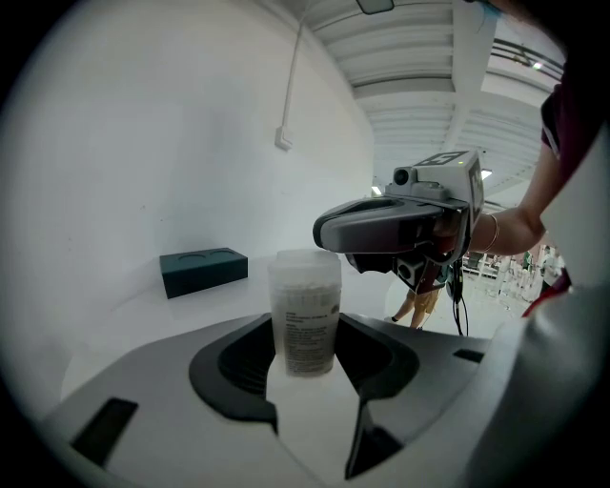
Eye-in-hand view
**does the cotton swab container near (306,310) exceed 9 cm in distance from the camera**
Nope

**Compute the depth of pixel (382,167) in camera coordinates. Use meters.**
3.031 m from the camera.

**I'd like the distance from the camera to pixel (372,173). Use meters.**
Its depth is about 2.055 m.

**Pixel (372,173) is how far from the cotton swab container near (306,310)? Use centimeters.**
That's roughly 255.1 cm.

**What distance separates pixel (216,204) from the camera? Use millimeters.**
450 mm, roughly.

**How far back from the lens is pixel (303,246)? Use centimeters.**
Roughly 91.5 cm from the viewpoint.

